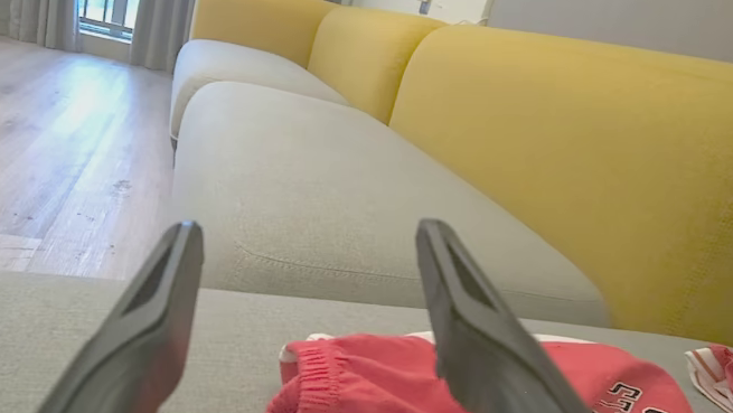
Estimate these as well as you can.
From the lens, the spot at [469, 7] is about 202.5 cm away.
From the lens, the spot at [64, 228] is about 117.5 cm away.
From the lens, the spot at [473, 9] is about 200.8 cm away.
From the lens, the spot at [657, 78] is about 87.4 cm away.
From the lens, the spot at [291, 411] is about 25.4 cm away.
